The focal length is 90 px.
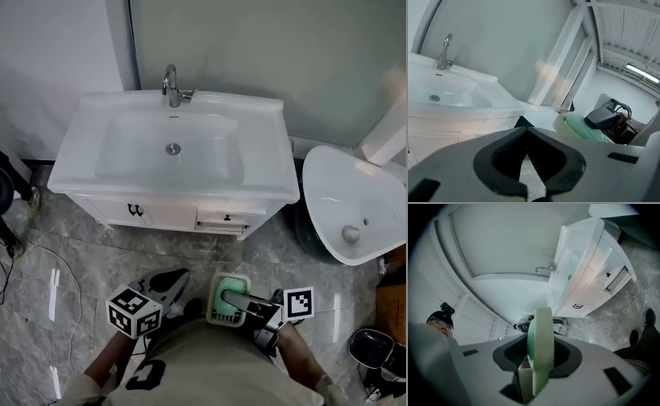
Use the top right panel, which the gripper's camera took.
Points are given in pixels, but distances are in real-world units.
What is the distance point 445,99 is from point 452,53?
432 mm

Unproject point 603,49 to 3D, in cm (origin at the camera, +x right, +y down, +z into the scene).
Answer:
(225.4, -149.4, 230.0)

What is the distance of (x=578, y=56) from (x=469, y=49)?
231.0cm

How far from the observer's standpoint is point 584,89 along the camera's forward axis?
328.3cm

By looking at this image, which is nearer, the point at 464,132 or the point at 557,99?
the point at 464,132

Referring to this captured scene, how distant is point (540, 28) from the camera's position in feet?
3.28

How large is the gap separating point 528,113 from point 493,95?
2.399 ft

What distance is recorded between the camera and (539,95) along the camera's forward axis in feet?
5.04

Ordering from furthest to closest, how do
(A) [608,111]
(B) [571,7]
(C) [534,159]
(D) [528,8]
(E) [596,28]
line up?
1. (E) [596,28]
2. (B) [571,7]
3. (D) [528,8]
4. (A) [608,111]
5. (C) [534,159]

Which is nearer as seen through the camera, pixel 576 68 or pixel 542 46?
pixel 542 46

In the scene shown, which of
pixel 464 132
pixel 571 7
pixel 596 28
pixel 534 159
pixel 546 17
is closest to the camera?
pixel 534 159

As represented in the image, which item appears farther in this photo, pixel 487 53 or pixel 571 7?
pixel 571 7

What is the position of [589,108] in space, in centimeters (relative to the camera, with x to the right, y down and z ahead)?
(230.0, 37.0, 367.1)

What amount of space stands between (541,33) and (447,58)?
1.17 meters

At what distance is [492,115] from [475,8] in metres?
0.89

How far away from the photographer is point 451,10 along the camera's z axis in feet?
1.10

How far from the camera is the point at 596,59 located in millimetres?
2866

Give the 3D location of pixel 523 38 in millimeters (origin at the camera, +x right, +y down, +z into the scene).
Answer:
(-122, -735, 925)

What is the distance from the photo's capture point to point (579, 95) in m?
3.14

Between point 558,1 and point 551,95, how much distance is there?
6.039ft

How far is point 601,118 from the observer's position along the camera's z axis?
134mm

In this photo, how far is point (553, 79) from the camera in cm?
154.2

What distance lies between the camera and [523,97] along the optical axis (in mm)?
1512
